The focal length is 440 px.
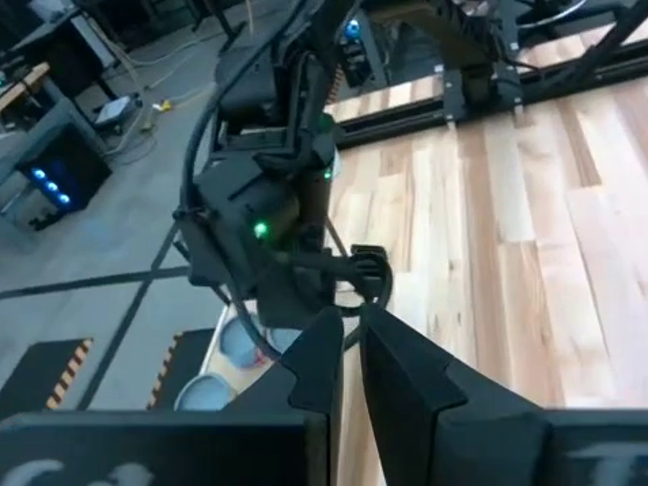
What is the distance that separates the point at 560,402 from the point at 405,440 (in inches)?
16.78

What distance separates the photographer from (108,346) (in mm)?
1990

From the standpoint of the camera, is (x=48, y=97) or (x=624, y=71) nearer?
(x=624, y=71)

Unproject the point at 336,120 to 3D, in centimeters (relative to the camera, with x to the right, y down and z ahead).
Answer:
(2.5, -26.0, 93.4)

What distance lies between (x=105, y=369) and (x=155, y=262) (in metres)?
0.63

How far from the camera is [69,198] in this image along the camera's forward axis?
313.5 cm

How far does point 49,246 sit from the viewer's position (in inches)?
116.42

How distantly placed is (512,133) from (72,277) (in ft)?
8.51

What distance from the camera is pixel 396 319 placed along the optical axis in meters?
0.10

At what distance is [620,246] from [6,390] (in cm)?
243.4

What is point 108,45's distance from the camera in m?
4.21

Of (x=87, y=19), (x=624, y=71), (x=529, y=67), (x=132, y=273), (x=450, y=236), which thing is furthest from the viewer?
(x=87, y=19)

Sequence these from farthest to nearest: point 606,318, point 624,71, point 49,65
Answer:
1. point 49,65
2. point 624,71
3. point 606,318

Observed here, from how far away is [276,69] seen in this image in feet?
0.96

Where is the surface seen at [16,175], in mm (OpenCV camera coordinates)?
(-2274, -498, 3151)

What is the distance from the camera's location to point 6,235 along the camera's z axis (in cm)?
298.5

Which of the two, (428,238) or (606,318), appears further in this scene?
(428,238)

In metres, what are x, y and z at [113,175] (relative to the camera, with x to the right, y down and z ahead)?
(-1.652, -0.527, 3.382)

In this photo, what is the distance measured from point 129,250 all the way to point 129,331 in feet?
2.15

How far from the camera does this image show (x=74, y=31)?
3.86m

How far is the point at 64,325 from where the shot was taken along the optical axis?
7.346ft

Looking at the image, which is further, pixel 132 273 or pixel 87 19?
pixel 87 19

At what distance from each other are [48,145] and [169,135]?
871 millimetres
